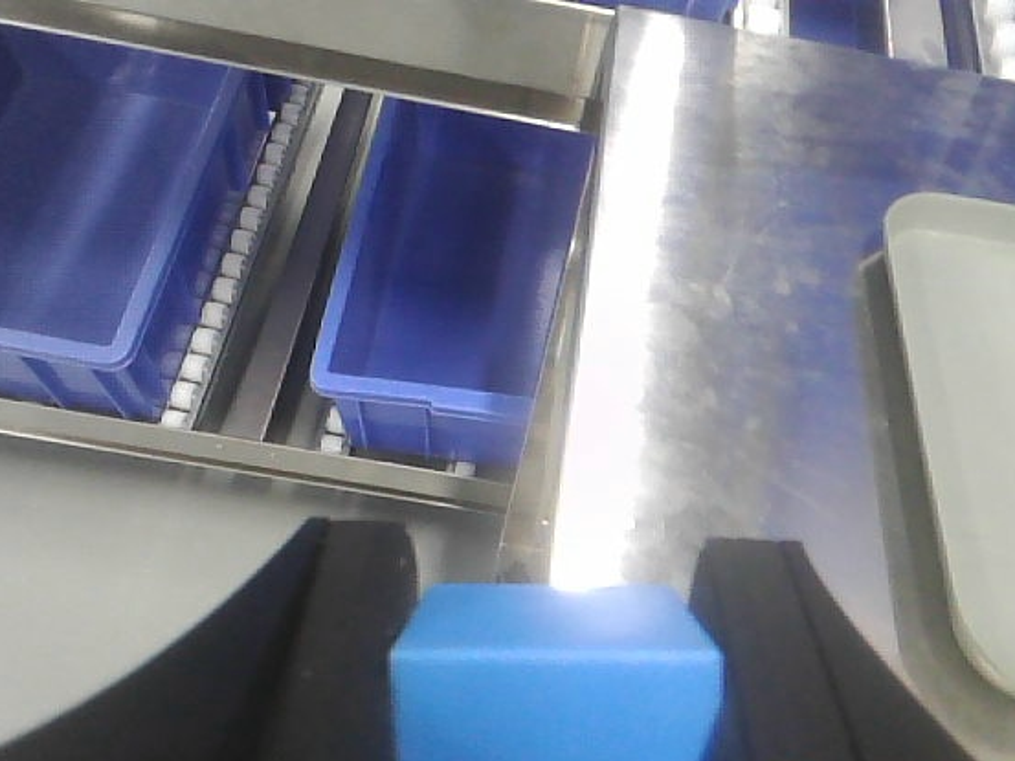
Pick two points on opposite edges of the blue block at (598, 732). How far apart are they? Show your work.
Physical size: about 3.0 cm
Endpoints: (397, 732), (714, 732)
Size in pixels = 714 - 397 = 317 px
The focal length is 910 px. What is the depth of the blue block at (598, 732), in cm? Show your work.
Distance = focal length * physical size / size in pixels = 910 * 3.0 / 317 = 8.6 cm
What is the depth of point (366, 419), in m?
0.88
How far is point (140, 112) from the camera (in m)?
1.12
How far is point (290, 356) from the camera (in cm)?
100.6
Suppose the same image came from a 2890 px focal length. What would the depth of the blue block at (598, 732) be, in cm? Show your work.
Distance = focal length * physical size / size in pixels = 2890 * 3.0 / 317 = 27.4 cm
